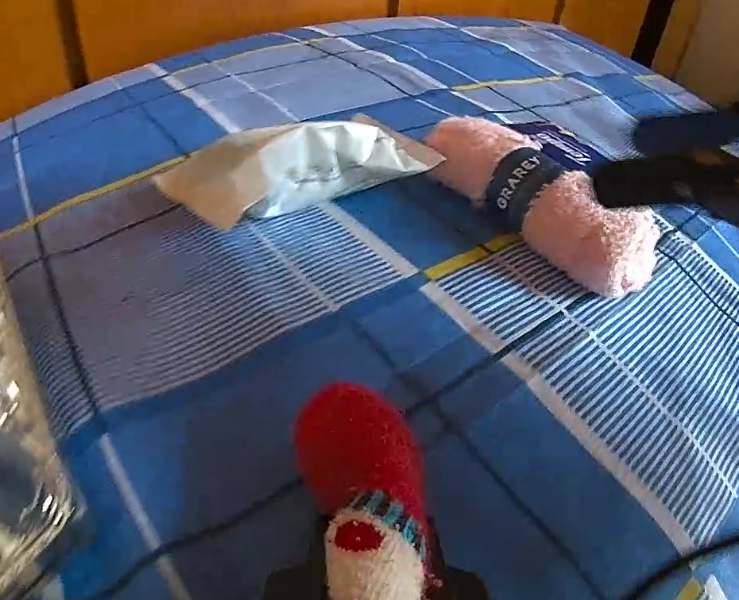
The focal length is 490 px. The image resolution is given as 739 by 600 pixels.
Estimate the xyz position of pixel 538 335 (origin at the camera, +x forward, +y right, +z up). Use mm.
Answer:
(183, 66, -12)

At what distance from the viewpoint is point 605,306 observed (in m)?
0.199

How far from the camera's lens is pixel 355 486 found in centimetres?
10.0

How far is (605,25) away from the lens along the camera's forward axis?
0.832 meters

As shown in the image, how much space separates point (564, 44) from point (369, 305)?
1.898 ft

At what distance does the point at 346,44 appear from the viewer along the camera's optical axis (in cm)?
43.0

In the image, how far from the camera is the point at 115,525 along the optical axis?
0.115 metres

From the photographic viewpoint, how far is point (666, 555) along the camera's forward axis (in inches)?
4.81

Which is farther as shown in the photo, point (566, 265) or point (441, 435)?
point (566, 265)

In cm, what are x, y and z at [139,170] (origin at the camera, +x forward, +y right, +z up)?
(25.4, -13.0, 8.0)

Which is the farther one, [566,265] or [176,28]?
[176,28]

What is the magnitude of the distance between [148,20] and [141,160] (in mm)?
252

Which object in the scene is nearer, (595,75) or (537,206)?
(537,206)

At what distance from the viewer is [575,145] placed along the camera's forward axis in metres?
0.260

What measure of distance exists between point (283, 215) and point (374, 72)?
0.711 ft

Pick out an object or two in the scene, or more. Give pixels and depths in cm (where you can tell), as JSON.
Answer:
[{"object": "dark blue band", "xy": [518, 181]}, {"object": "white plastic packet", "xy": [297, 165], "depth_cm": 20.2}, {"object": "blue checked bed cover", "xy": [216, 325], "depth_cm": 17.4}]

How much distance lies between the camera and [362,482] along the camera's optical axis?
0.329ft

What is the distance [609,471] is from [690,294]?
12.9 centimetres
